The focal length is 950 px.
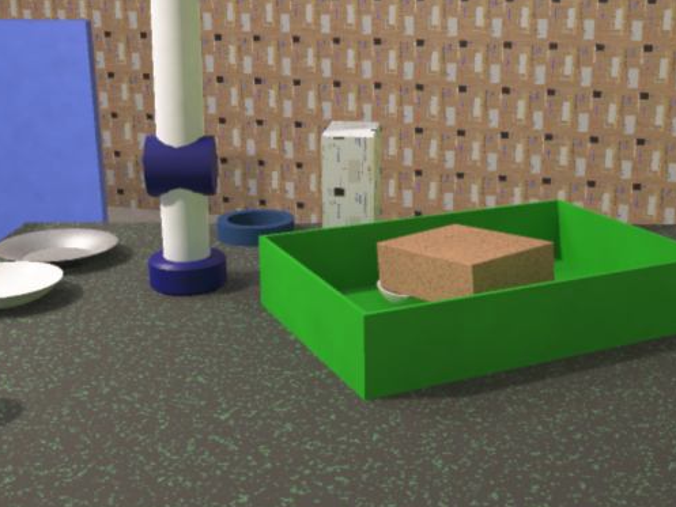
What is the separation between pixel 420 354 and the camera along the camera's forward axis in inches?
31.20

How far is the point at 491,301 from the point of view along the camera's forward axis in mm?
808

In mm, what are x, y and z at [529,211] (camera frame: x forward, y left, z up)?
(1114, -228, 50)

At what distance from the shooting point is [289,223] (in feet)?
4.060

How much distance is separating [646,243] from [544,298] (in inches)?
8.66

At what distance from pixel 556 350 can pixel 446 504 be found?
27.1 centimetres

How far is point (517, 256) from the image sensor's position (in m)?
0.877

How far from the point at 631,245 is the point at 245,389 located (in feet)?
1.521

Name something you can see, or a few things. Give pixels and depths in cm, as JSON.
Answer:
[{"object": "bowl", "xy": [0, 284], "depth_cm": 107.0}, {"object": "plate", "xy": [56, 246], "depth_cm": 121.3}, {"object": "box", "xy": [463, 263], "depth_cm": 85.6}]

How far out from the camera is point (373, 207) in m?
1.060

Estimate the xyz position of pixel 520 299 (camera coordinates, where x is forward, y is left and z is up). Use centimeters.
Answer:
(82.0, -16.0, -4.1)

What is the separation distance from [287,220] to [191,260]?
0.755 feet

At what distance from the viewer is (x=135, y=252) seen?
47.34 inches

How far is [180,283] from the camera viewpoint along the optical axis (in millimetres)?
1030

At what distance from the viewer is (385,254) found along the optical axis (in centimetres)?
95.5
